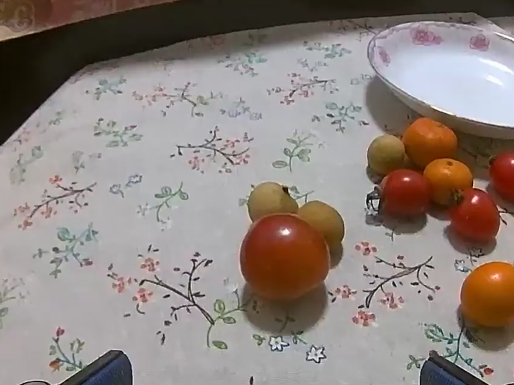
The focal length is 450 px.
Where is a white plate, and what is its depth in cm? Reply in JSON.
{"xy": [475, 79], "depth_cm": 34.0}
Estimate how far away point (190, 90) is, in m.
0.359
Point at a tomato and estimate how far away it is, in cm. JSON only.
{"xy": [285, 258], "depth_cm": 19.5}
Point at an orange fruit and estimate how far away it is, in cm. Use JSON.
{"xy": [429, 141], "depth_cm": 25.8}
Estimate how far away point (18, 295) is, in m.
0.225
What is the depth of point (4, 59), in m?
0.387
